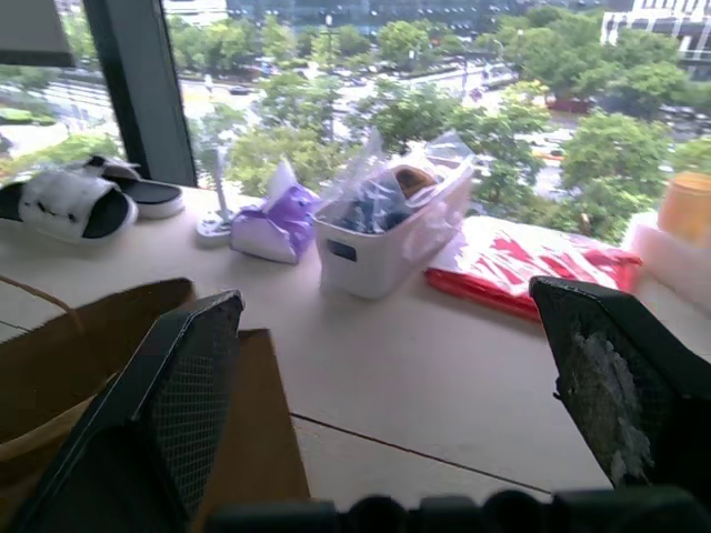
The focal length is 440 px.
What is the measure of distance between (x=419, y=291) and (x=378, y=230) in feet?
0.28

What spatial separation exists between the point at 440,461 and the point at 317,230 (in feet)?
0.85

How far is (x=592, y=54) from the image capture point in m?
0.57

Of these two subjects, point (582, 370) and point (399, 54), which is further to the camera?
point (399, 54)

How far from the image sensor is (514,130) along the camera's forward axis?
2.207 ft

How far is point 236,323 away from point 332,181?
42.1 centimetres

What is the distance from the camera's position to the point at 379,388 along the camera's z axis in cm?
37.7

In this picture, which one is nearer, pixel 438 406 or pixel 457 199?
pixel 438 406

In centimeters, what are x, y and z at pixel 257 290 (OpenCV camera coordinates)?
(-10.8, 2.8, 50.9)

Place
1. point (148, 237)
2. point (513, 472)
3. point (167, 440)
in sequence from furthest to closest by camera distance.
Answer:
point (148, 237)
point (513, 472)
point (167, 440)

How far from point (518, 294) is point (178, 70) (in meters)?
0.86

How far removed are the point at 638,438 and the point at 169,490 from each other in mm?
71

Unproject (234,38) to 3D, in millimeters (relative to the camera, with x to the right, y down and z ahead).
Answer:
(-224, -445, 843)

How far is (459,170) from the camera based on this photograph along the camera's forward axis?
581 millimetres

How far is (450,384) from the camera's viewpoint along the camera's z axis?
379 millimetres

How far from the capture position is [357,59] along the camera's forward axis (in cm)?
74.8

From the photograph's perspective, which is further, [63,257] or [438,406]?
[63,257]

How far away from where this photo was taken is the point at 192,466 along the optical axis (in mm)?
71

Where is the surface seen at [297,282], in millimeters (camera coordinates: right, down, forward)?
(-62, 19, 519)

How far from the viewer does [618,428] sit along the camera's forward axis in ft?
0.23

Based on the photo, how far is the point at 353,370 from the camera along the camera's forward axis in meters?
0.40

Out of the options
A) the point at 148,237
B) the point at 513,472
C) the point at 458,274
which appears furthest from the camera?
the point at 148,237

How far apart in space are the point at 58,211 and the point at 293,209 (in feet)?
1.06
